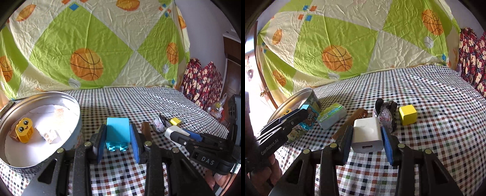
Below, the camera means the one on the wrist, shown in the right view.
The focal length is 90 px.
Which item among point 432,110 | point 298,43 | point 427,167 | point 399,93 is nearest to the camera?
point 427,167

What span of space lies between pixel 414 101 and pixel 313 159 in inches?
9.24

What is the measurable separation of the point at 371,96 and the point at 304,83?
1.667 feet

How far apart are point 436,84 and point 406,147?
0.29 metres

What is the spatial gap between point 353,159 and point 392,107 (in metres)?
0.12

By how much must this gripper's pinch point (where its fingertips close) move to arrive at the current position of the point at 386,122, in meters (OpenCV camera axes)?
(0.033, -0.005, 0.023)

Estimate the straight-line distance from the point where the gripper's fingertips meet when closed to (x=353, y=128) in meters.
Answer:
0.02

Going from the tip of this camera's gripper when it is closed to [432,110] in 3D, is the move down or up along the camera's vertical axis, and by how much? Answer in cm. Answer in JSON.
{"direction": "up", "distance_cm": 2.2}

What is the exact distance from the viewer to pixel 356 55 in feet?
1.33

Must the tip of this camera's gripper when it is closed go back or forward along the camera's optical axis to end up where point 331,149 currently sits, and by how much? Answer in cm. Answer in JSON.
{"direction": "back", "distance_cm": 5.8}

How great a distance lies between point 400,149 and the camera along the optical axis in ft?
0.23

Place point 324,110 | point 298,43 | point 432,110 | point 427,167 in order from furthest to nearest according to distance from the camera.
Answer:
point 298,43 > point 324,110 > point 432,110 > point 427,167

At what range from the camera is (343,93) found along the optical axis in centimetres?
35.5

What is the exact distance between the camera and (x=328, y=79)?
0.51 m

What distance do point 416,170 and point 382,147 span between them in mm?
70

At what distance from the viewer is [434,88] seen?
0.23 m

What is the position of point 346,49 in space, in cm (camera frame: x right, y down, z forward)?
(-9.4, -26.0, 38.4)

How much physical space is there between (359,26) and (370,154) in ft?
1.55

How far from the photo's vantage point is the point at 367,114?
20.9cm

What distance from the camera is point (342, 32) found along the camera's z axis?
32.9 centimetres

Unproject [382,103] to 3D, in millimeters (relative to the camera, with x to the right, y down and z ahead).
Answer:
(31, -1, 184)

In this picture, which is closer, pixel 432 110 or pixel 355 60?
pixel 432 110

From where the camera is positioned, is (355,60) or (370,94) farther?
(355,60)

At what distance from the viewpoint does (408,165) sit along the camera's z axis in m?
0.05

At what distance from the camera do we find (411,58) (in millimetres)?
387

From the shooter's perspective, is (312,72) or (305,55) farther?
(312,72)

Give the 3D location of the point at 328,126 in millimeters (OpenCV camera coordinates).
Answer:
(-94, 56, 210)
